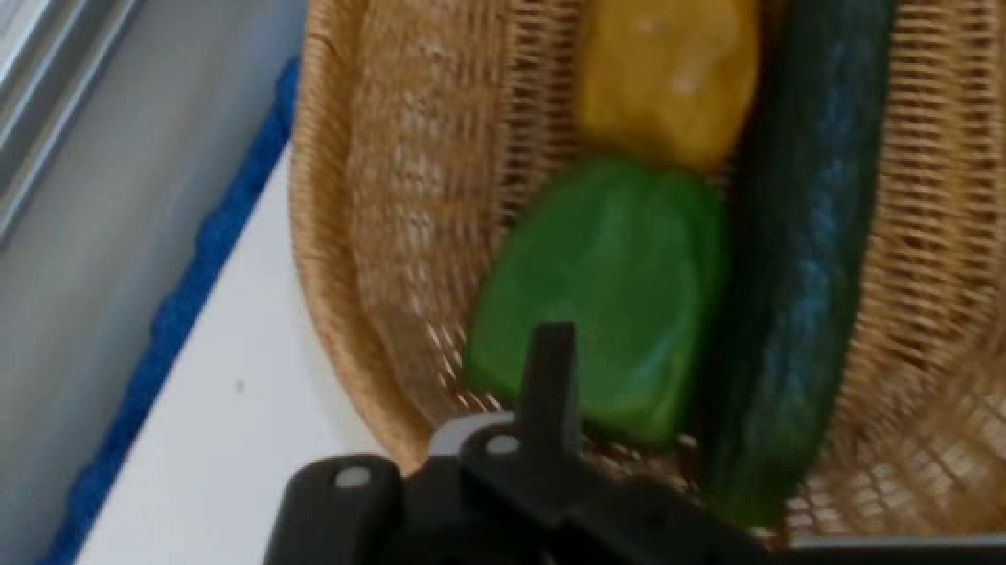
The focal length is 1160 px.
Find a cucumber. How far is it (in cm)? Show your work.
Pixel: (807, 182)
Endpoints: (759, 98), (882, 116)
Size in the image = √((882 − 759)² + (116 − 98)²) = 124 px
True size ≈ 3.9 cm
Depth = focal length × true size / size in the image = 1160 × 3.9 / 124 = 36.5 cm
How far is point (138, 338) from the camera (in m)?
0.693
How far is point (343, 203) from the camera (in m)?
0.351
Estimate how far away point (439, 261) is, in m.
0.387
